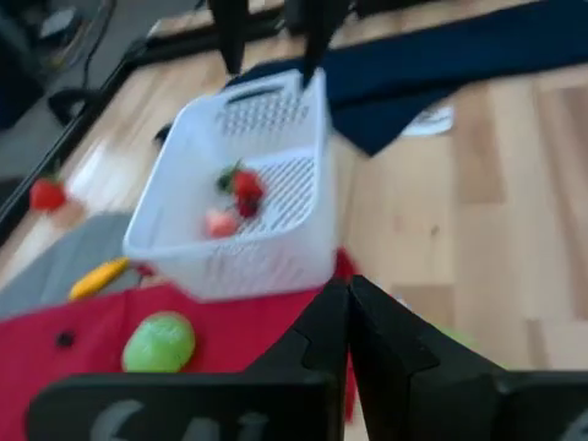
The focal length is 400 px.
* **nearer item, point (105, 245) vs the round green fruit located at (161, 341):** round green fruit located at (161, 341)
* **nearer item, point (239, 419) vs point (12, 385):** point (239, 419)
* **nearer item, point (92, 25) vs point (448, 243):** point (448, 243)
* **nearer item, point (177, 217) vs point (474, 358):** point (474, 358)
